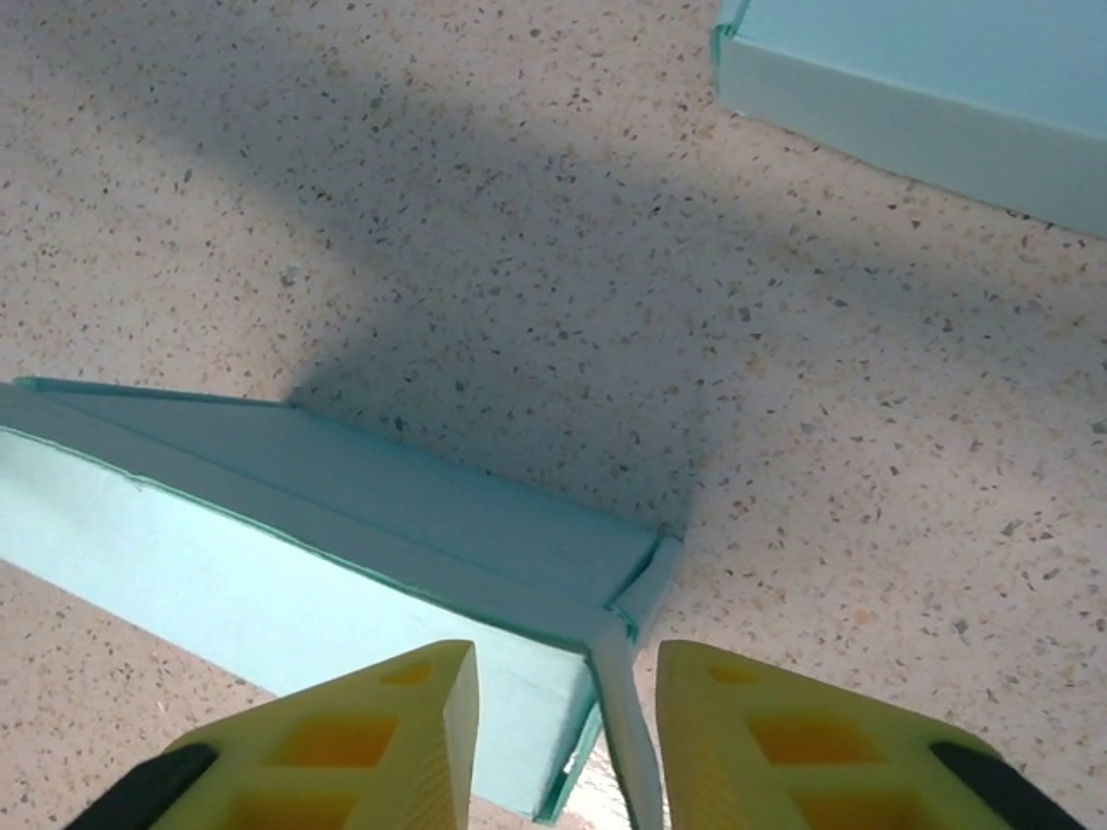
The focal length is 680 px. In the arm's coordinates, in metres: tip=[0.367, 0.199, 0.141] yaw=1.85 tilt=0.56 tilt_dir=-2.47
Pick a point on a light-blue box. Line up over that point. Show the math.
Light-blue box: at (974, 99)
Spot straight below the gripper: (596, 631)
Error right in the picture ≈ 0.083 m
Error up in the picture ≈ 0.114 m
Picture right, in the arm's axes = (cos(yaw), sin(yaw)) = (cos(1.85), sin(1.85)) = (-0.276, 0.961)
Picture up, in the arm's axes = (-sin(yaw), cos(yaw)) = (-0.961, -0.276)
Move = error right · picture right + error up · picture up = 0.083 · (-0.276, 0.961) + 0.114 · (-0.961, -0.276) = (-0.132, 0.048) m
Goal = tip + move = (0.367, 0.199) + (-0.132, 0.048) = (0.235, 0.247) m
Distance to move = √((-0.132)² + 0.048²) = 0.140 m
Lined up to begin with (within 0.02 m)? 0.140 ≥ 0.02, so no
